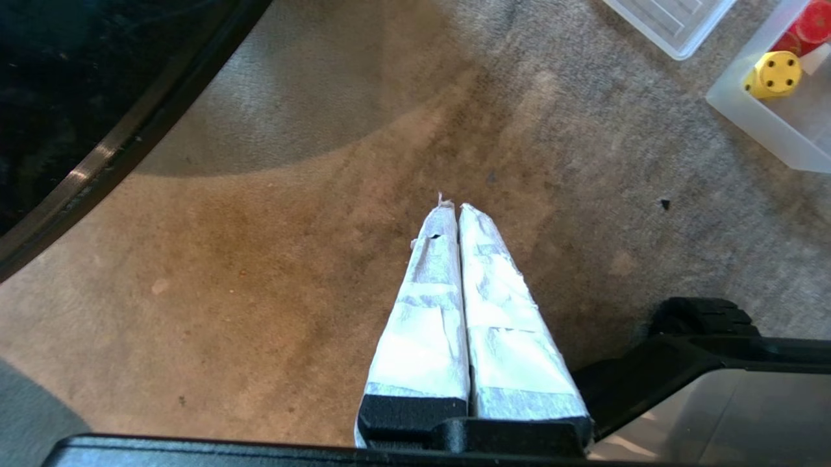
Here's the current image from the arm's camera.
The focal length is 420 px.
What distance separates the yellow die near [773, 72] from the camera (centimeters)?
48.8 cm
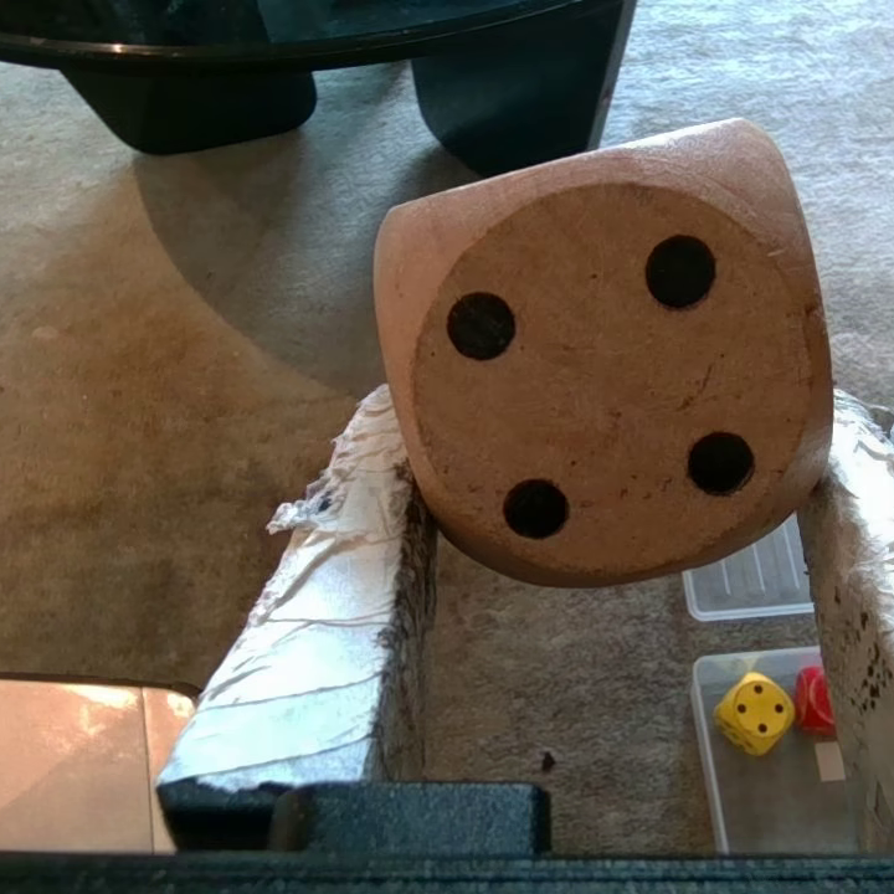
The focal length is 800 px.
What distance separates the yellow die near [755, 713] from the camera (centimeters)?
67.4 cm
